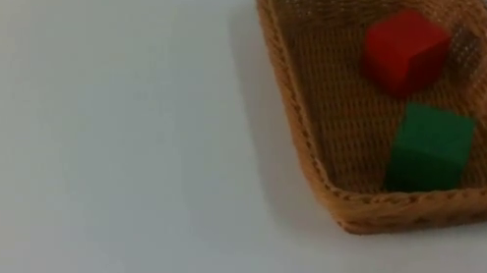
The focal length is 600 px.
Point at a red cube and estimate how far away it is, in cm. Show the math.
Location: (406, 46)
Opposite edges: (368, 29), (438, 76)
Span in pixels = √((438 − 368)² + (76 − 29)²) = 84 px
Real span ≈ 7.7 cm
Depth = focal length × real span / span in pixels = 600 × 7.7 / 84 = 55.0 cm
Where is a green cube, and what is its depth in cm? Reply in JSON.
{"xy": [431, 147], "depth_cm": 42.7}
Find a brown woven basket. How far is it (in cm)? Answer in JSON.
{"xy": [317, 7], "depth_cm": 59.6}
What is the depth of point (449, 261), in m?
0.442
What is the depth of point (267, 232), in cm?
46.5
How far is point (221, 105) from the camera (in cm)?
55.6
